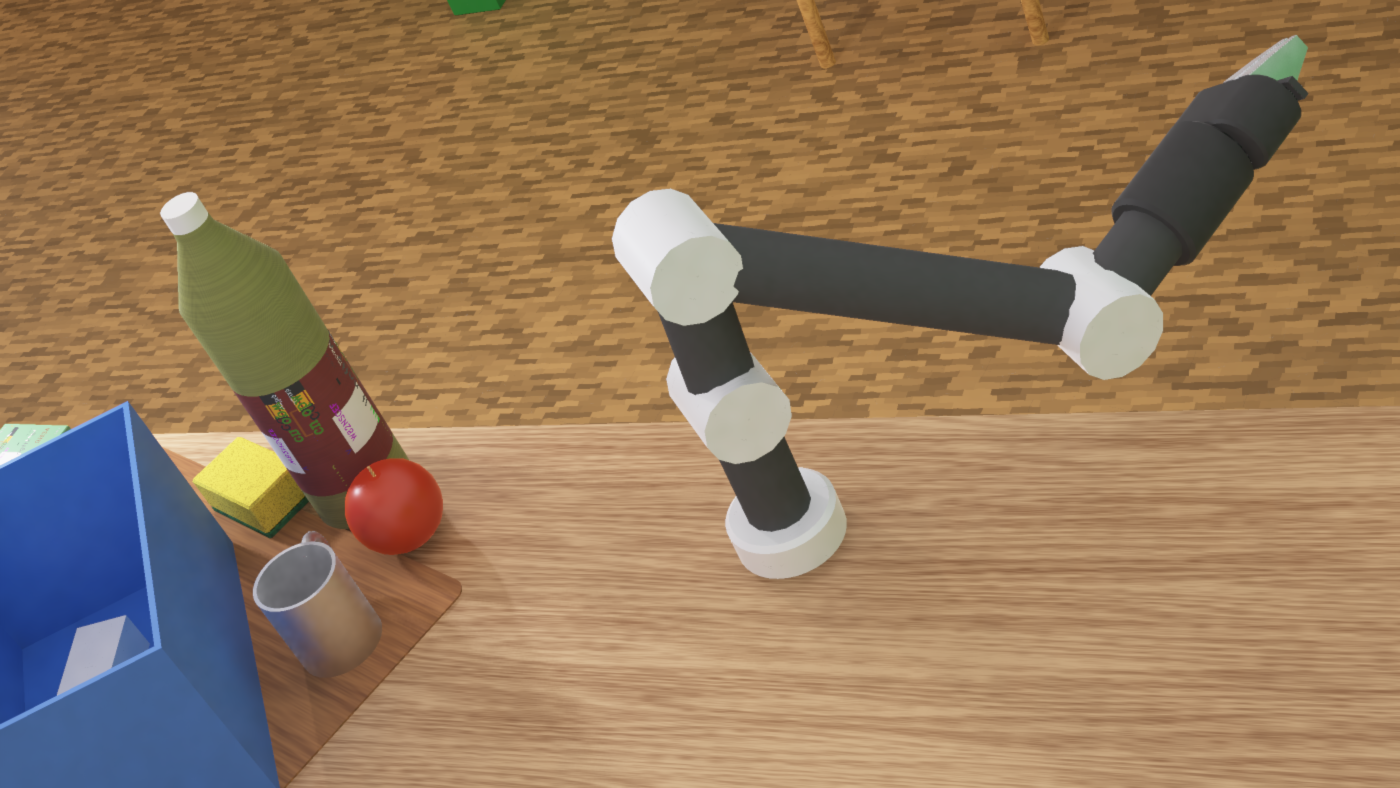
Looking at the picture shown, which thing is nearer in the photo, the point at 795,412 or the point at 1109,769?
the point at 1109,769

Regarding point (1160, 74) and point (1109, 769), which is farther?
point (1160, 74)

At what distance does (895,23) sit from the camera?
11.018 feet

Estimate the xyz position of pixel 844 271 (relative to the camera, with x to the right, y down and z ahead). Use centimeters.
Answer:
(9.2, -7.8, 122.5)

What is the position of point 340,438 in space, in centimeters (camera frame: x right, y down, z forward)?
(-28.5, 3.5, 152.5)

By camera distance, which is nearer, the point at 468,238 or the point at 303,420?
the point at 303,420

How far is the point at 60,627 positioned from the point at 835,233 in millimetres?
1621

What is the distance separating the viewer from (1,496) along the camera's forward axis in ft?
4.997

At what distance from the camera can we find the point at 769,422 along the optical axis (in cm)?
129.0

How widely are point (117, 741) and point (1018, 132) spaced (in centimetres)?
202.1

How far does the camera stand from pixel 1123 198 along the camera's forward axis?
128.3 cm

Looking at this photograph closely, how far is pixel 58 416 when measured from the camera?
3.367 metres

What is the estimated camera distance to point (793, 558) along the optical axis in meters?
1.355

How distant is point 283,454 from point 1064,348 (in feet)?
2.094

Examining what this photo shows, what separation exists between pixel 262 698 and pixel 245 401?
23.0 centimetres

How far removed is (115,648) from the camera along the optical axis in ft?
4.952

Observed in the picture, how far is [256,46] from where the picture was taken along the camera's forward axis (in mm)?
4178

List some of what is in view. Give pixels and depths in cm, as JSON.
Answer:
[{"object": "sponge", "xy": [251, 487], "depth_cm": 160.2}, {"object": "bottle", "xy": [277, 357], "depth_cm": 146.5}]
